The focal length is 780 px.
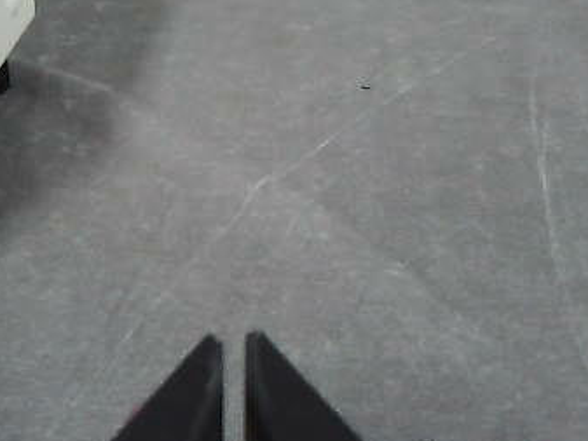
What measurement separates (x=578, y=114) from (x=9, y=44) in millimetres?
302

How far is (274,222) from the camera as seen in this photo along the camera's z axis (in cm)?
33.9

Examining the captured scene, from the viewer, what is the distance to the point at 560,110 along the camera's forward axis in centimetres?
44.0

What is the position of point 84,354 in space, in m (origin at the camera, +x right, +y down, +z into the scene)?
(-0.072, 0.046, 0.269)

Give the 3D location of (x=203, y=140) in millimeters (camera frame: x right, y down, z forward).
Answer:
(-45, -40, 384)

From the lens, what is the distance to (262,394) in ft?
0.329

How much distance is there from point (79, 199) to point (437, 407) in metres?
0.171

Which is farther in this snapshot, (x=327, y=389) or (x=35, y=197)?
(x=35, y=197)

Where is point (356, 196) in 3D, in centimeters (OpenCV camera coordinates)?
(2.8, -1.1, 35.8)

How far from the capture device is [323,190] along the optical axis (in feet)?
1.181

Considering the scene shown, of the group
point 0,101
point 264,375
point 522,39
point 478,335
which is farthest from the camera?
point 522,39

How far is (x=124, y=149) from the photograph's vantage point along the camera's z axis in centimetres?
37.2

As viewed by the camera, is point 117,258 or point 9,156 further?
point 9,156

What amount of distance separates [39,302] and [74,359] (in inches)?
1.25

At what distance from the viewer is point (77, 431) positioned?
245 millimetres

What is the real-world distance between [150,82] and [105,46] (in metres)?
0.053

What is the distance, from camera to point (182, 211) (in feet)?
1.108

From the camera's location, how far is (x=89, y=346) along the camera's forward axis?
10.73 inches

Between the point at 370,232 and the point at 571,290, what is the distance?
0.264ft

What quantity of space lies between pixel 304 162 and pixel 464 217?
78 mm

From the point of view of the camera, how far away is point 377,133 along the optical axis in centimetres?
40.4

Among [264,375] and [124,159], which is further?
[124,159]

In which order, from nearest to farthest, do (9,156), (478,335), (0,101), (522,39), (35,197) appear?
(478,335), (35,197), (9,156), (0,101), (522,39)
